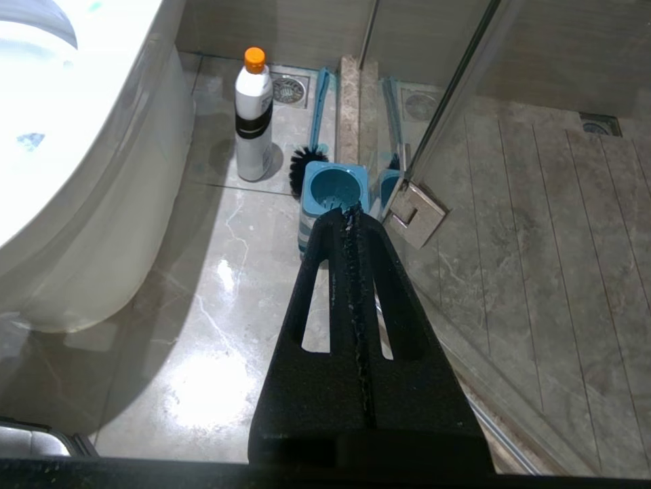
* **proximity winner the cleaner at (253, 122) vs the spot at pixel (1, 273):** The spot at pixel (1, 273).
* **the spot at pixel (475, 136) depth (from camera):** 422 millimetres.
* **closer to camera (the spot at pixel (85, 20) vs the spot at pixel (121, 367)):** The spot at pixel (85, 20).
